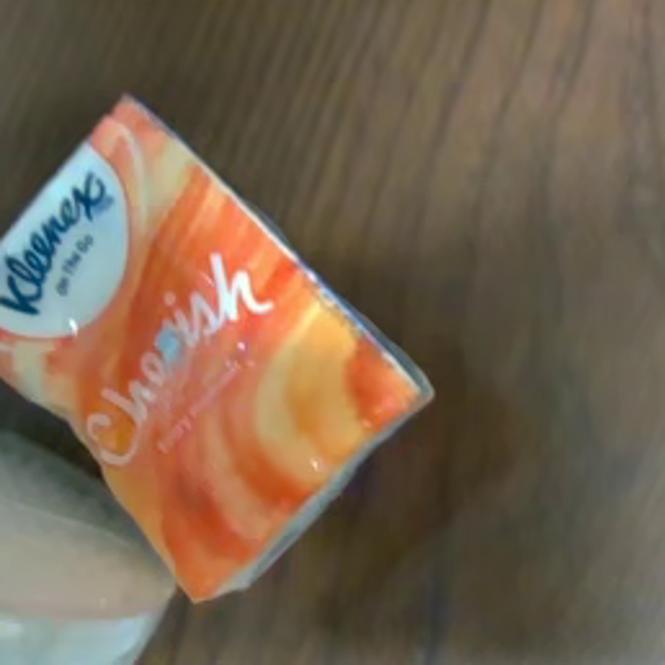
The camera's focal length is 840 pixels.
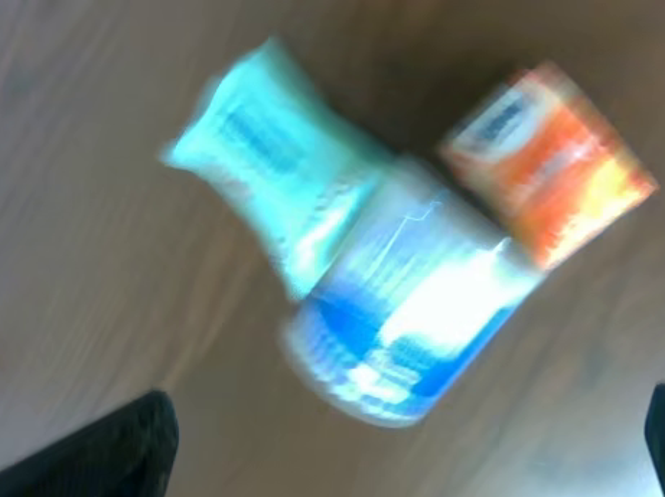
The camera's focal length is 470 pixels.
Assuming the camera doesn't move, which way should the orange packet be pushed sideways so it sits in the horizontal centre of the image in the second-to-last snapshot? Right
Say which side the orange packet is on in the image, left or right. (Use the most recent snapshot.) Right
